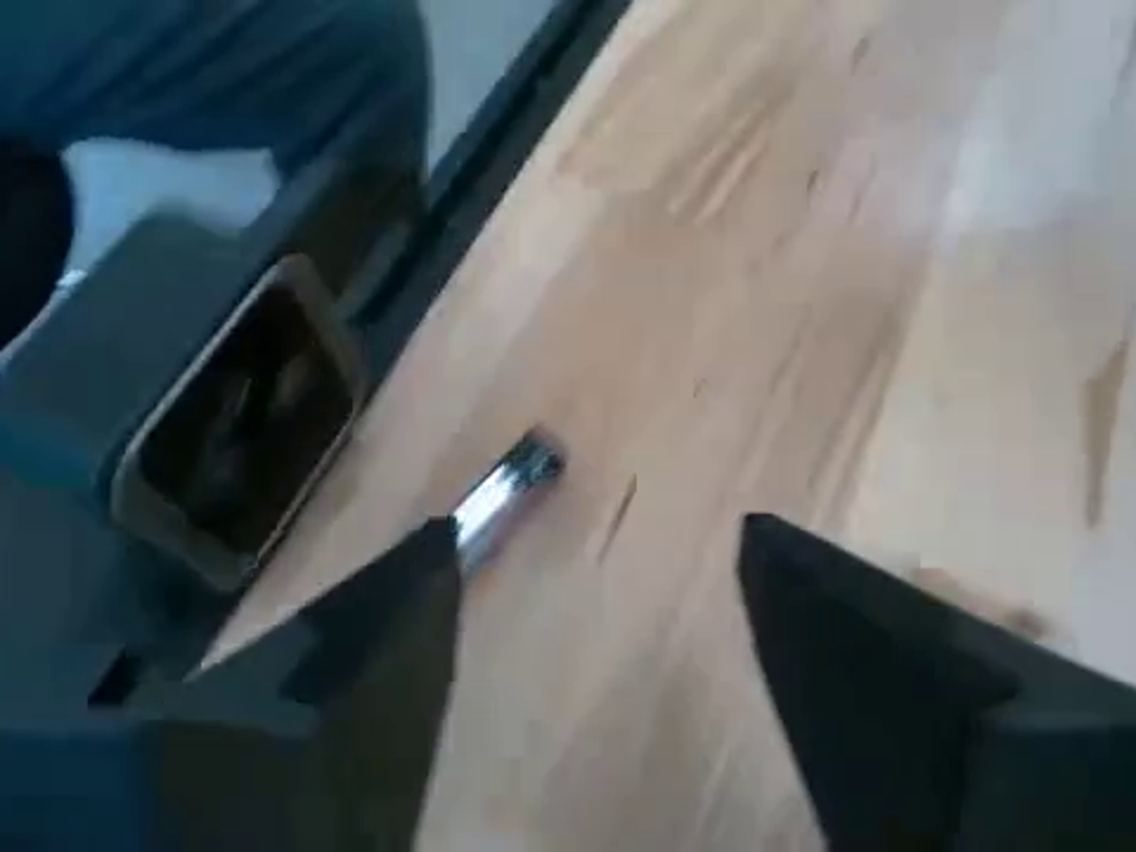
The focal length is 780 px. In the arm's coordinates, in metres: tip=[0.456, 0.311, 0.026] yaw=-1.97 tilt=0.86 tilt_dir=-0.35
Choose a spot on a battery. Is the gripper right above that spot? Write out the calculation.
Battery: pixel (505, 495)
Where the gripper would land: (610, 610)
Offset right in the picture ≈ -0.019 m
Offset up in the picture ≈ 0.021 m
Picture right, in the arm's axes = (cos(yaw), sin(yaw)) = (cos(-1.97), sin(-1.97)) = (-0.389, -0.921)
Picture up, in the arm's axes = (-sin(yaw), cos(yaw)) = (0.921, -0.389)
Move = offset right × picture right + offset up × picture up = -0.019 × (-0.389, -0.921) + 0.021 × (0.921, -0.389) = (0.027, 0.009) m
Goal = tip + move = (0.456, 0.311) + (0.027, 0.009) = (0.483, 0.320) m
Length of the move = √(0.027² + 0.009²) = 0.028 m
Lined up (within 0.02 m)? 0.028 ≥ 0.02, so no
